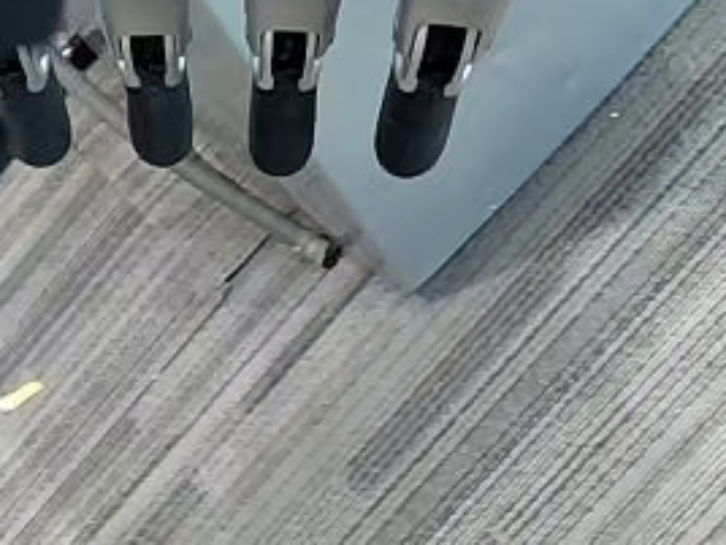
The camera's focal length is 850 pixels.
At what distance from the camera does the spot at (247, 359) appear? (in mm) 737 mm
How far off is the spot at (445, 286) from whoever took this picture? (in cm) 70.2 cm
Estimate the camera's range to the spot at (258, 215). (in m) 0.785 m
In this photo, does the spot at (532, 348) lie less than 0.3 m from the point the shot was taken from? nope
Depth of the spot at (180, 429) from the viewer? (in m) 0.735 m
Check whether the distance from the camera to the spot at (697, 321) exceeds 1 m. nope
